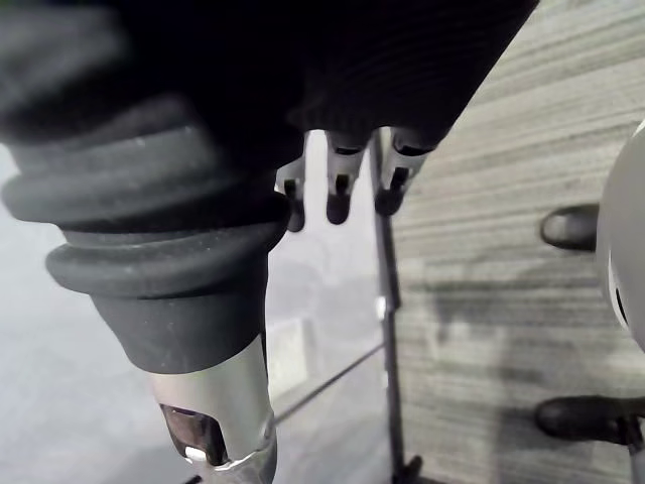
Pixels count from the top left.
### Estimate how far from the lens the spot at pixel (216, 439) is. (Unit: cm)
Maybe 8.8 cm.

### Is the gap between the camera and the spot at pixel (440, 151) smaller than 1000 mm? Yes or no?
yes

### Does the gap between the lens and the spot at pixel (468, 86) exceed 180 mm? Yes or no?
no

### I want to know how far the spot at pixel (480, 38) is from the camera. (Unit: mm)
Around 58 mm.

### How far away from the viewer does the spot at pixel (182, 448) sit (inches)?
3.6 in from the camera.

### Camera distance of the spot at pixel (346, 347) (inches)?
The spot at pixel (346, 347) sits about 19.9 in away.

